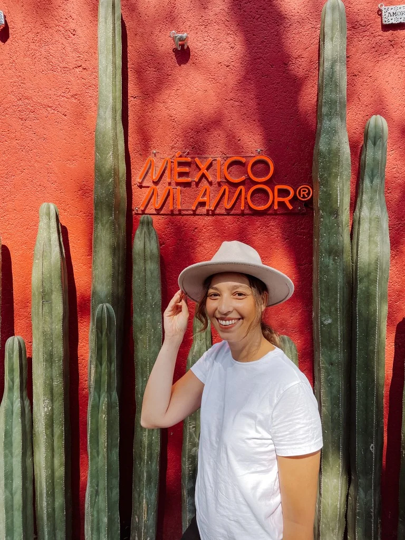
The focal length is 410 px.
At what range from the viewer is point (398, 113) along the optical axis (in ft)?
8.04

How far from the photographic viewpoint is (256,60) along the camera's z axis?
2488mm

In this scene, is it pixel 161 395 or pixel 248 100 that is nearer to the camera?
pixel 161 395

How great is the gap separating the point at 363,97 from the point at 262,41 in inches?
27.1

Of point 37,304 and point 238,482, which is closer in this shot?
point 238,482

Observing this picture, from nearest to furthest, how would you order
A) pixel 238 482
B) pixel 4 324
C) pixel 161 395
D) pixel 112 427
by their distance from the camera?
pixel 238 482
pixel 161 395
pixel 112 427
pixel 4 324

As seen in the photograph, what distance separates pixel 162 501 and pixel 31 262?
5.64 feet

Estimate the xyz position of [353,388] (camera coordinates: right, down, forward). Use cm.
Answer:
(84, 66, 231)

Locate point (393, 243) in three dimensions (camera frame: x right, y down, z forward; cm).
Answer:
(114, -16, 248)

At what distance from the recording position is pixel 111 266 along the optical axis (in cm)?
235

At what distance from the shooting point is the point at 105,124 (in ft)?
7.64

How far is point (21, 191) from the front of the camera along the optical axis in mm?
2613

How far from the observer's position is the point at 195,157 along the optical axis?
2523 millimetres

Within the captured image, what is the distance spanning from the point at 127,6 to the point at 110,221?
1.33m

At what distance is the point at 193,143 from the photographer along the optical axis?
2539 millimetres

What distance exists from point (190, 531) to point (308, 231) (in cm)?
172

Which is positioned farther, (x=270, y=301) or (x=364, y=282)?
(x=364, y=282)

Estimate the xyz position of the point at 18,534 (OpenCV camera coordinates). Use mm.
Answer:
(-1016, 1462, 2291)

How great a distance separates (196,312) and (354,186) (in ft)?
4.88

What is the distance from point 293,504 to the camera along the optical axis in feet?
3.75

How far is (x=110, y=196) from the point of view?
2.34m

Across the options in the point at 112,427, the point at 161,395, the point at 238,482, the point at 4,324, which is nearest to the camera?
the point at 238,482

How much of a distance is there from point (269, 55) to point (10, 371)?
93.0 inches
